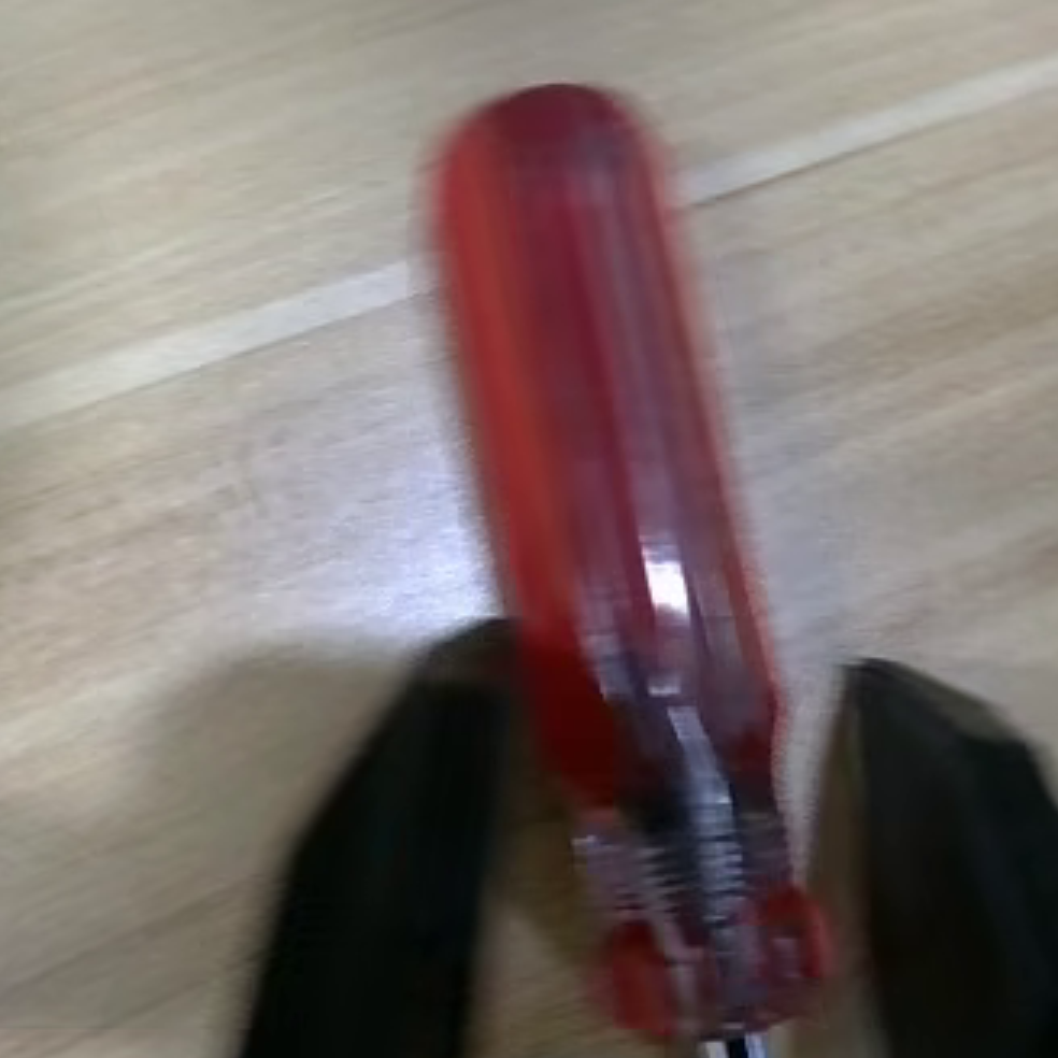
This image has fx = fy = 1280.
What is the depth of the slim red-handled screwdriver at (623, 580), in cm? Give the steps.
Real size ~ 8.2 cm
Edges: (513, 95), (729, 1041)
Size in pixels = sqrt((729 - 513)**2 + (1041 - 95)**2) = 970 px
Depth = focal length * real size / size in pixels = 1280 * 8.2 / 970 = 10.8 cm
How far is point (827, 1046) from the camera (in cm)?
11.6
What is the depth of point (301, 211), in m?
0.13
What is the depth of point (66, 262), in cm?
12.7
